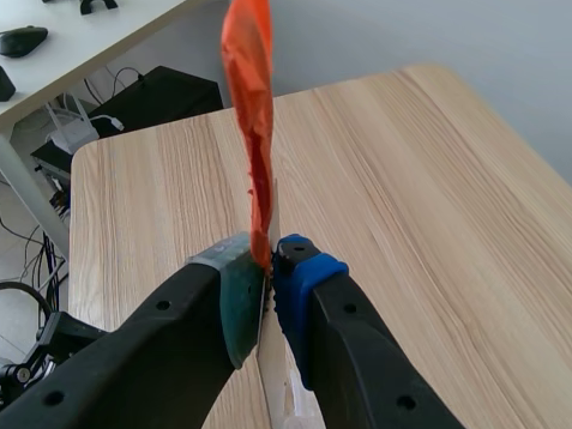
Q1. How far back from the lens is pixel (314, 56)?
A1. ~51 inches

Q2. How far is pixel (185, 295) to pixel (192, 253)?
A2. ~19 inches

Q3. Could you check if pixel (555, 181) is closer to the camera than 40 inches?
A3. yes

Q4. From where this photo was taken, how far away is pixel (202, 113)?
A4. ~52 inches

